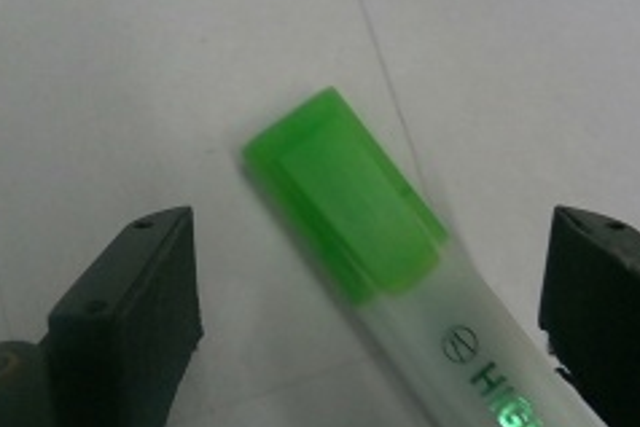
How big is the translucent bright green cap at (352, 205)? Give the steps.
Actual size ≈ 4.1 cm
Edge pixels: (285, 118), (413, 284)
Size in pixels = √((413 - 285)² + (284 - 118)²) = 210 px
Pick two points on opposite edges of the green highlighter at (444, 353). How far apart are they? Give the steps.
Actual size ≈ 2.4 cm
Edge pixels: (408, 382), (502, 307)
Size in pixels = √((502 - 408)² + (382 - 307)²) = 120 px
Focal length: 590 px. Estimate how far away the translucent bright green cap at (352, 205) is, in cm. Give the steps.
Distance = focal length × actual size / size in pixels = 590 × 4.1 / 210 = 11.5 cm
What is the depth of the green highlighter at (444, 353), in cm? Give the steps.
Distance = focal length × actual size / size in pixels = 590 × 2.4 / 120 = 11.8 cm
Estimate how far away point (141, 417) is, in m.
0.071
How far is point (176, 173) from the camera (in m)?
0.126
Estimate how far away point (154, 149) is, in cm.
12.6
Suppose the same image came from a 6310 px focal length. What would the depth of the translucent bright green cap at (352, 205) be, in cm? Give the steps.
Distance = focal length × actual size / size in pixels = 6310 × 4.1 / 210 = 123.2 cm
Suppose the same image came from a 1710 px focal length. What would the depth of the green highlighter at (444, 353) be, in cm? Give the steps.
Distance = focal length × actual size / size in pixels = 1710 × 2.4 / 120 = 34.2 cm
